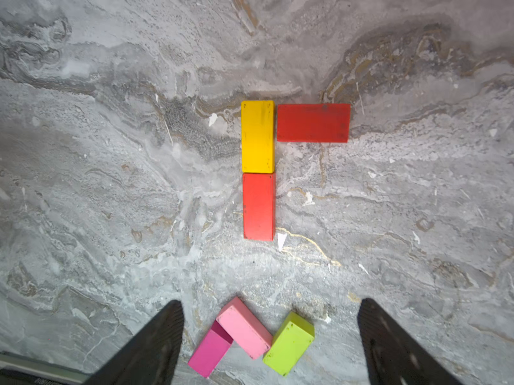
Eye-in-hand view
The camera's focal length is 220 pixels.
Question: Give your best guess for how wide the yellow brick is. In mm, please. Leave out the unit.
Answer: 29

